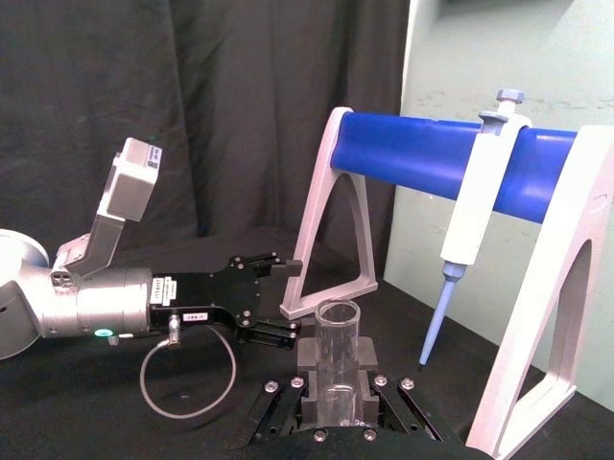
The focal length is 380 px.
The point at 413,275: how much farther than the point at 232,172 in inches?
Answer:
Around 8.5 inches.
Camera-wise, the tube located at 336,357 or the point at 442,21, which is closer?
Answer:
The tube located at 336,357.
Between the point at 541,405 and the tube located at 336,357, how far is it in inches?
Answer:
Around 13.6 inches.
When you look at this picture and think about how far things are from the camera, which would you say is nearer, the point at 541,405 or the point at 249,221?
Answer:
The point at 541,405.
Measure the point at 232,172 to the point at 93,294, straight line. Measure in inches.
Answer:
Around 20.6 inches.
